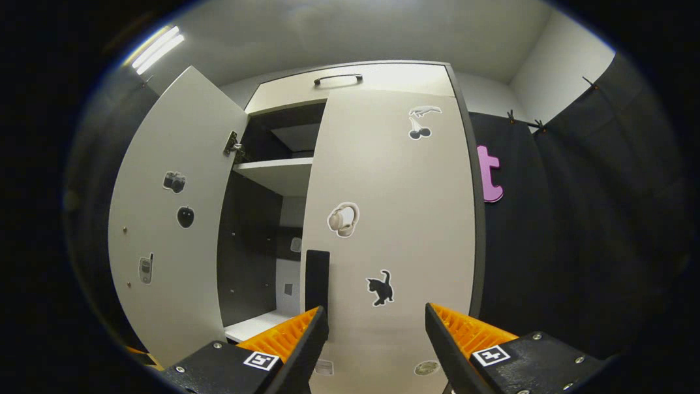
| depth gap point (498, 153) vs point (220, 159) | 366 millimeters |
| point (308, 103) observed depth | 420 millimeters |
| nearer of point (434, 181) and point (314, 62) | Point (434, 181) |
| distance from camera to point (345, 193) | 304 millimeters |
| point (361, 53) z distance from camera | 1501 millimeters |
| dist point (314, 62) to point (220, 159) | 1885 millimeters |
